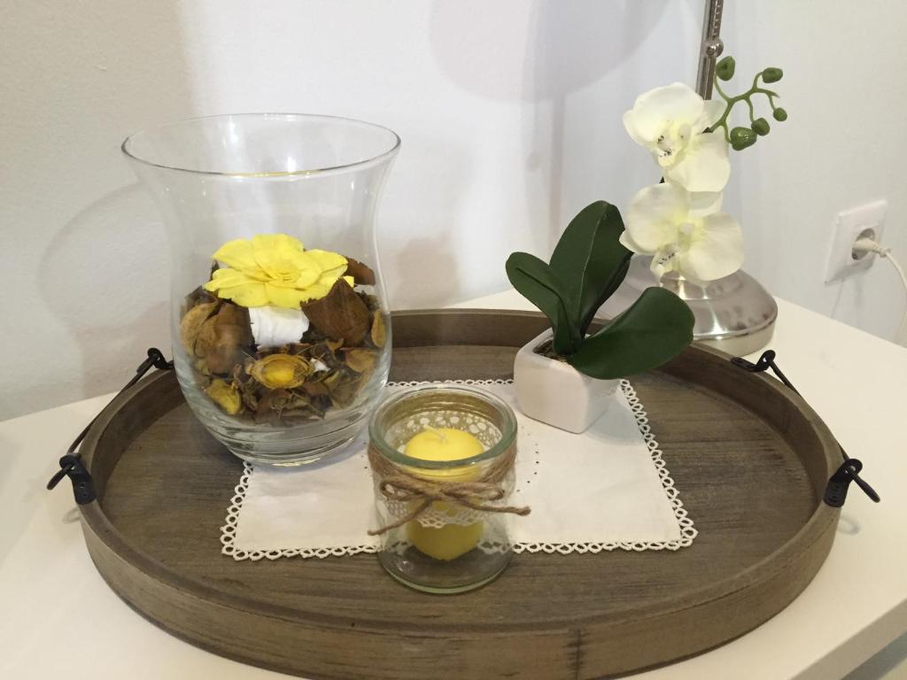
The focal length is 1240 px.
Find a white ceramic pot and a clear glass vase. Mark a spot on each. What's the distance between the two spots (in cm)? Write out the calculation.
White ceramic pot: at (559, 390), depth ≈ 80.5 cm
Clear glass vase: at (275, 274), depth ≈ 72.1 cm
Difference in the image plane ≈ 18.6 cm
Depth difference = 80.5 - 72.1 = 8.4 cm
Total distance = sqrt(difference in the image plane^2 + depth difference^2) = sqrt(18.6^2 + 8.4^2) = 20.4 cm
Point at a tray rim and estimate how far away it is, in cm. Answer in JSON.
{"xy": [444, 630], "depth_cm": 61.9}
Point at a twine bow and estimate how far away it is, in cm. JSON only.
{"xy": [443, 490], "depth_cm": 65.7}
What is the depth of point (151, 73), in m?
0.804
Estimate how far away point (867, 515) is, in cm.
73.7
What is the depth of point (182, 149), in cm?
79.7
